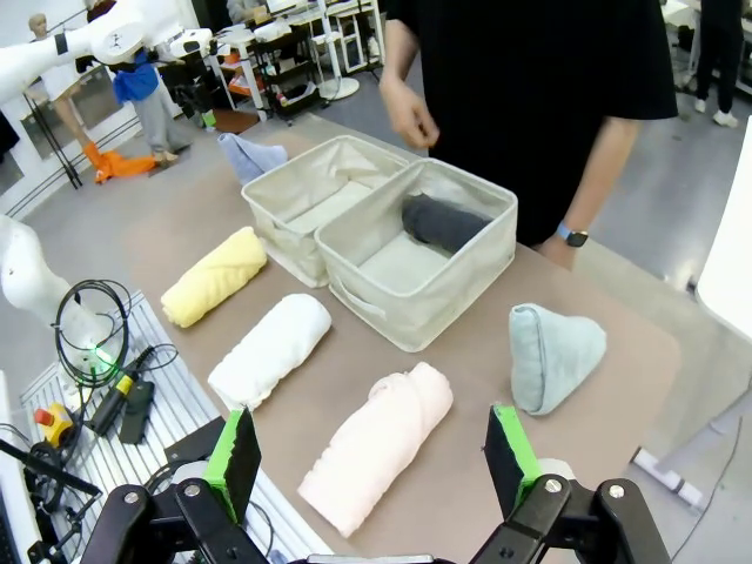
Work out how far the pink roll is from the camera's viewpoint. Reply in plain English.
Answer: About 0.499m from the camera.
What's the grasp width for the pink roll? Reply in plain English.
Answer: About 0.098m, judging by the image.
Need depth of the grille from the camera. Reply in plain English.
Answer: About 0.826m.
